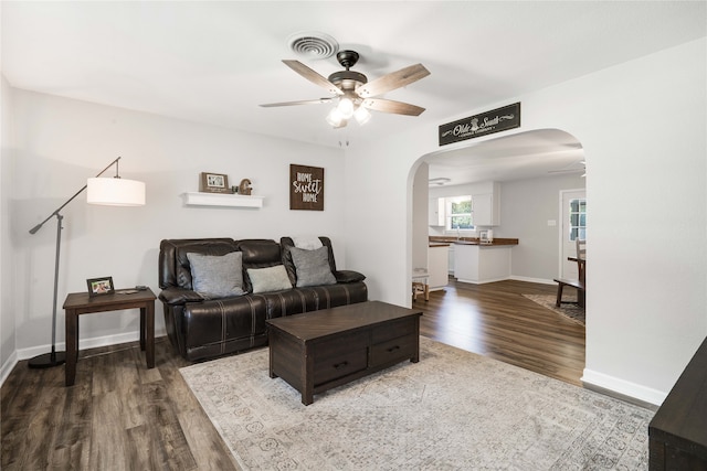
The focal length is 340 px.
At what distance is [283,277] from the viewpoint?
380cm

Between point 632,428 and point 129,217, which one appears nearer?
point 632,428

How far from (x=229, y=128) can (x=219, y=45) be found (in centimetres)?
202

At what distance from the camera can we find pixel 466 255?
7.43m

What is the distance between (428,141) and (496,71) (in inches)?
51.0

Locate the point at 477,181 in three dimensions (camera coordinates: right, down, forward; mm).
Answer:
(2883, -1256, 7988)

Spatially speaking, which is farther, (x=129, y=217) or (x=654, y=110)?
(x=129, y=217)

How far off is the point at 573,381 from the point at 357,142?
3.68 m

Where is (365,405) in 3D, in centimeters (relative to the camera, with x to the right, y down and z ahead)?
(8, 113, 229)

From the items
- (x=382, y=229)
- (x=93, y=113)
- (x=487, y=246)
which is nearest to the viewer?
(x=93, y=113)

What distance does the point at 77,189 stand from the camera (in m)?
3.32

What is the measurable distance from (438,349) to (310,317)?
135cm

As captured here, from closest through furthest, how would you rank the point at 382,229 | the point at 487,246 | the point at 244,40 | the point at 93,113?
the point at 244,40 < the point at 93,113 < the point at 382,229 < the point at 487,246

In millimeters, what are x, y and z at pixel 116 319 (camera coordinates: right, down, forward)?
(-2416, 856, 3512)

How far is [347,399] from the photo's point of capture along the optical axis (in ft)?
7.74

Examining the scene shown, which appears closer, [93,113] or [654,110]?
[654,110]

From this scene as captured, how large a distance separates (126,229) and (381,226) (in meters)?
2.90

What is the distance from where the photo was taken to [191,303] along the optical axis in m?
2.96

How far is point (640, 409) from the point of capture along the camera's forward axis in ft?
7.43

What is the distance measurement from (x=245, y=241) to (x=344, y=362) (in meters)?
2.18

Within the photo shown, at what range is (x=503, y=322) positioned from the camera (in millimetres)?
4270

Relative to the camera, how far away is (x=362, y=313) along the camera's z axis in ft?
9.52

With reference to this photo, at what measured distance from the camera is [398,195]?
4285 millimetres
